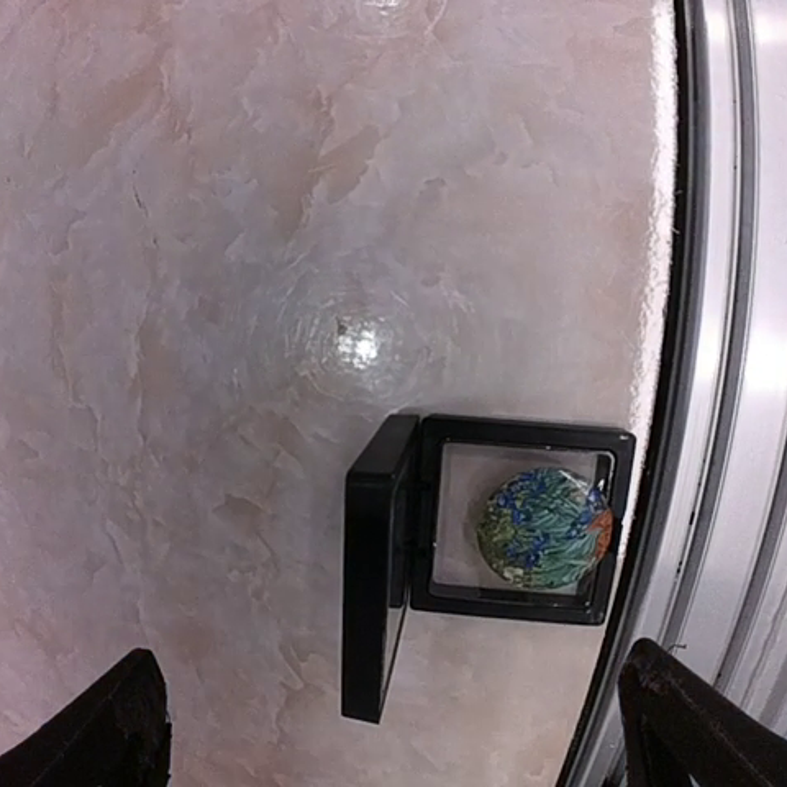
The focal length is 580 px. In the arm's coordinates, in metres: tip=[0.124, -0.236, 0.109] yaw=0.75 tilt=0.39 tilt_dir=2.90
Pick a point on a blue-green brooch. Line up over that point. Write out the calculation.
Blue-green brooch: at (541, 528)
Going straight down, the gripper lands at: (453, 505)
Error right in the image ≈ 0.029 m
Error up in the image ≈ -0.003 m
Image right, in the arm's axes = (cos(yaw), sin(yaw)) = (cos(0.75), sin(0.75)) = (0.732, 0.682)
Image up, in the arm's axes = (-sin(yaw), cos(yaw)) = (-0.682, 0.732)
Move = error right × image right + error up × image up = 0.029 × (0.732, 0.682) + (-0.003) × (-0.682, 0.732) = (0.023, 0.018) m
New position = tip + move = (0.124, -0.236) + (0.023, 0.018) = (0.147, -0.218) m
Distance to move = √(0.023² + 0.018²) = 0.029 m
Lined up already (within 0.02 m)? 0.029 ≥ 0.02, so no
